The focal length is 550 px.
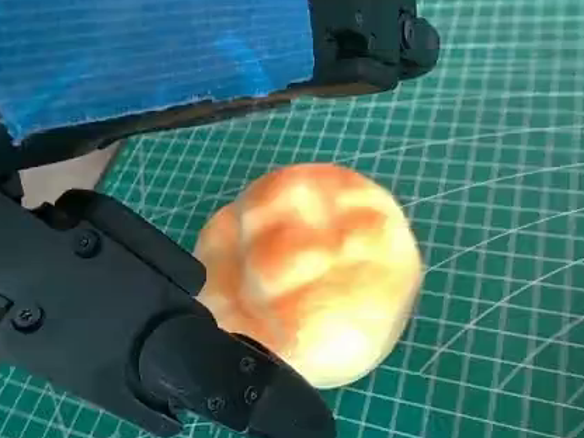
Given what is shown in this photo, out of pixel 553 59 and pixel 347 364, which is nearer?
pixel 347 364

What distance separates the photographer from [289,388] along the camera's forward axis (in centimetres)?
10.4

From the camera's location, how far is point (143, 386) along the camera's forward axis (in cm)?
8.9

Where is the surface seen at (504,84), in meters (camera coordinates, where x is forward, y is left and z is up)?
(0.235, -0.093, 0.059)

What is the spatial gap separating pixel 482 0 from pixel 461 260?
14.7cm

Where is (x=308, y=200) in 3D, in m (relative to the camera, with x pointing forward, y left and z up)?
(0.174, -0.005, 0.006)

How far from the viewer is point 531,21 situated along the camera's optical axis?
9.83 inches

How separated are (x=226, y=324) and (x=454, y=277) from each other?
0.08 meters

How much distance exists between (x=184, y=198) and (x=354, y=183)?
0.335 feet

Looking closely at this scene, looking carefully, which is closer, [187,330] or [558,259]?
[187,330]

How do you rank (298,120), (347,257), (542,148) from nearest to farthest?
(347,257) → (542,148) → (298,120)

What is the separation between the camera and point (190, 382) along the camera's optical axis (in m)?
0.09

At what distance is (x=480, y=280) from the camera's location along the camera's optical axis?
192 mm

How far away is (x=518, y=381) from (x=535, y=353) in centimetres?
1.1

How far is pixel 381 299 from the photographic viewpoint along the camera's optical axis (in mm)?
164

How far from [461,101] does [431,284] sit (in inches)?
3.46

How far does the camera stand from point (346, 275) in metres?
0.16

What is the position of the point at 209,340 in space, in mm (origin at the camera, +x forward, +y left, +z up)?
(93, 13, -20)

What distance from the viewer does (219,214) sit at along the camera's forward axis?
195mm

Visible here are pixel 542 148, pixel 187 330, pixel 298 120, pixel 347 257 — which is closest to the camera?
pixel 187 330

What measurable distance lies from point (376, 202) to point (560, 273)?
69 mm

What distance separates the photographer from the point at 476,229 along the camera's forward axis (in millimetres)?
203

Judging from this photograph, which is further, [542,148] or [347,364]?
[542,148]
